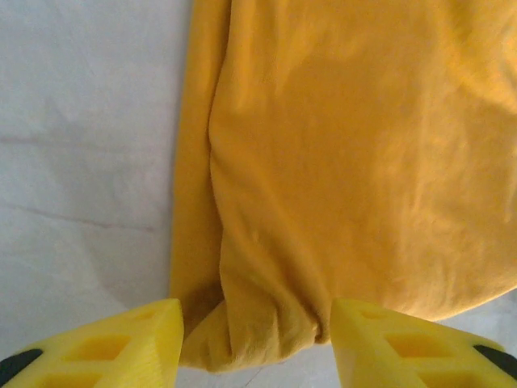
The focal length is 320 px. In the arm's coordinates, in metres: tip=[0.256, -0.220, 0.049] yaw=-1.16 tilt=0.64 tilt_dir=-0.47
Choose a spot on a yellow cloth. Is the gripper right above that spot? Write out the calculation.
Yellow cloth: pixel (347, 158)
Where the gripper would land: (238, 301)
Error right in the image ≈ 0.051 m
Error up in the image ≈ 0.047 m
Image right, in the arm's axes = (cos(yaw), sin(yaw)) = (cos(-1.16), sin(-1.16)) = (0.399, -0.917)
Image up, in the arm's axes = (-sin(yaw), cos(yaw)) = (0.917, 0.399)
Move = error right × image right + error up × image up = 0.051 × (0.399, -0.917) + 0.047 × (0.917, 0.399) = (0.063, -0.028) m
Goal = tip + move = (0.256, -0.220) + (0.063, -0.028) = (0.319, -0.248) m
Distance to move = √(0.063² + (-0.028)²) = 0.069 m
Lined up (within 0.02 m)? 0.069 ≥ 0.02, so no
